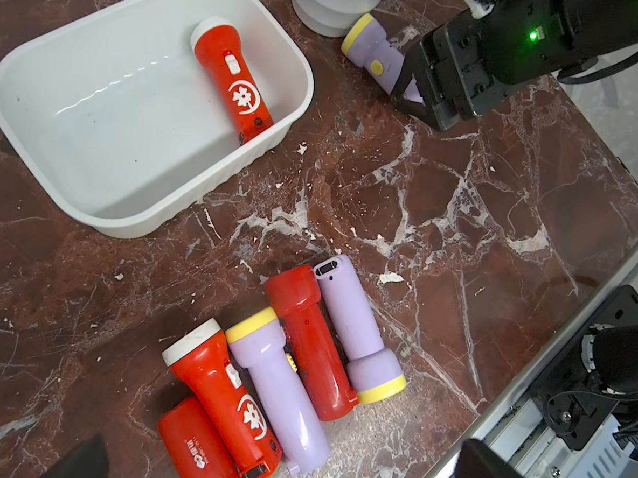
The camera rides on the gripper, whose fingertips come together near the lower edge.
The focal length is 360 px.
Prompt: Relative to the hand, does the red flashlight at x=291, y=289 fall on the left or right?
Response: Right

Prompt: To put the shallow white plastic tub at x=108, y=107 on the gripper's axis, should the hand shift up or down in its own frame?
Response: Up

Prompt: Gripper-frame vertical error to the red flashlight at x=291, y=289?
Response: 7.5 centimeters down

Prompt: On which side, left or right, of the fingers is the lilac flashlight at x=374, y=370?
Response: Right

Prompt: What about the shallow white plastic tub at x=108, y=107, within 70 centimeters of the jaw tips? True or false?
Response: True

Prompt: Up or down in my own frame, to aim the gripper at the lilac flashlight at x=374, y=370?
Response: Down

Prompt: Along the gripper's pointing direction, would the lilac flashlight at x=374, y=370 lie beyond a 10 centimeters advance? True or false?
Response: True

